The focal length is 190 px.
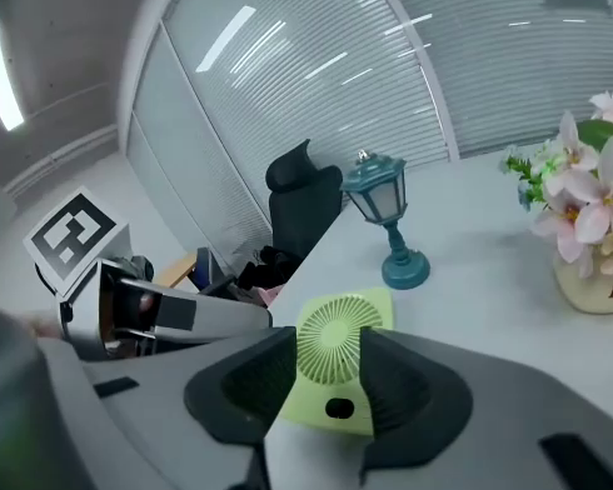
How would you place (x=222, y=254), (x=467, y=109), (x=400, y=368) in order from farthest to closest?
(x=222, y=254) > (x=467, y=109) > (x=400, y=368)

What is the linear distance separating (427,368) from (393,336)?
30mm

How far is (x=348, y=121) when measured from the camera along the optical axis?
2.112ft

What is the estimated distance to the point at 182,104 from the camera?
3.287 feet

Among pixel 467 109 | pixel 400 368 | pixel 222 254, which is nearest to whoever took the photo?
pixel 400 368

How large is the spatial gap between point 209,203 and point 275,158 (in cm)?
90.3

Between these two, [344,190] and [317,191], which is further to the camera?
[317,191]

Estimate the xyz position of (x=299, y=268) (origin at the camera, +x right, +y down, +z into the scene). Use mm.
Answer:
(-17, 55, 452)

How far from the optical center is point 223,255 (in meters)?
2.027

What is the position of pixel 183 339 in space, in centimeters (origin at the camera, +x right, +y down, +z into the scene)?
(-7.3, 5.5, 9.7)

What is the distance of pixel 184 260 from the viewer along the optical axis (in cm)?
153.1

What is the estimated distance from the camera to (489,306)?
15.1 centimetres

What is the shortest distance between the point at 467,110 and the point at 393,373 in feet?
2.540

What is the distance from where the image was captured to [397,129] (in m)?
0.573

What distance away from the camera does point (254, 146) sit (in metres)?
0.939

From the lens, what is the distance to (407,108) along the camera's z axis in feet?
1.675

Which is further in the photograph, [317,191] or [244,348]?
[317,191]

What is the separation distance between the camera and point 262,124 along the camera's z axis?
832 mm

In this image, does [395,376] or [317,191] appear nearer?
[395,376]

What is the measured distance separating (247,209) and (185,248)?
6.302 feet

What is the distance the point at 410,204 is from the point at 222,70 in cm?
111.7

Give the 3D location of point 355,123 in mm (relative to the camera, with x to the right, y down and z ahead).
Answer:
(184, -472, 634)

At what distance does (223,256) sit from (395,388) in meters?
2.192
